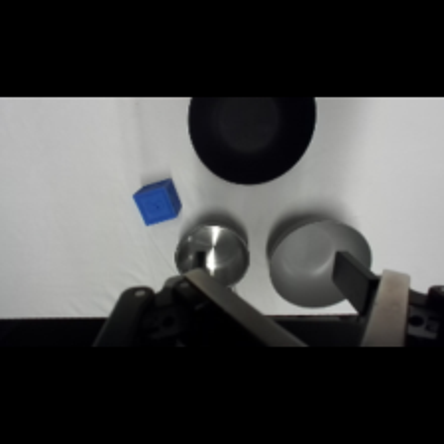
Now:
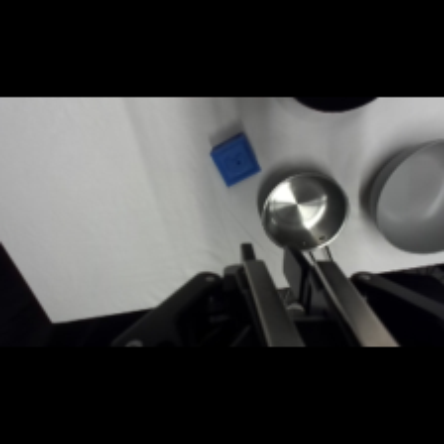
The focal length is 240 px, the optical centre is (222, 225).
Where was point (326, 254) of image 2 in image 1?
[235, 292]
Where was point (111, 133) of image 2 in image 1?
[49, 157]
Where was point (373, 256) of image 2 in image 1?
[275, 300]
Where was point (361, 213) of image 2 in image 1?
[267, 262]
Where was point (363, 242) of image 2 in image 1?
[268, 287]
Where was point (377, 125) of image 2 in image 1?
[284, 195]
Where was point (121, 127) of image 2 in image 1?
[59, 153]
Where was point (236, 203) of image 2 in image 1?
[160, 236]
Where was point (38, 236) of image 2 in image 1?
out of view
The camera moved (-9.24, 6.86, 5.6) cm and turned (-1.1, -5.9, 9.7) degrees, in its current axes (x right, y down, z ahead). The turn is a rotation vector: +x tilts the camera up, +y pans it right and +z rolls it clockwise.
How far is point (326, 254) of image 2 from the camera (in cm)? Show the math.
In image 1: (235, 292)
Lens distortion: small
Without the rotation = (235, 292) rotated by (1.1, 5.9, -9.7) degrees = (271, 283)
Disparity in x = 271 - 326 = -55 px
Pixels from centre = 271 - 222 = 49 px
Depth = (focal length × move right - pixels from centre × move ahead) / disparity = (240 × (-9.24) - 49 × 5.6) / (-55) = (-2217.6 - 274.4) / (-55) = -2492 / (-55) = 45.3 cm
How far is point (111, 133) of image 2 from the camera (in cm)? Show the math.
In image 1: (49, 157)
Lens distortion: small
Without the rotation = (49, 157) rotated by (1.1, 5.9, -9.7) degrees = (75, 183)
Disparity in y = 183 - 133 = 50 px
Pixels from centre = 183 - 225 = -42 px
Depth = (focal length × move down - pixels from centre × move ahead) / disparity = (240 × 6.86 - (-42) × 5.6) / 50 = (1646.4 - (-235.2)) / 50 = 1881.6 / 50 = 37.6 cm
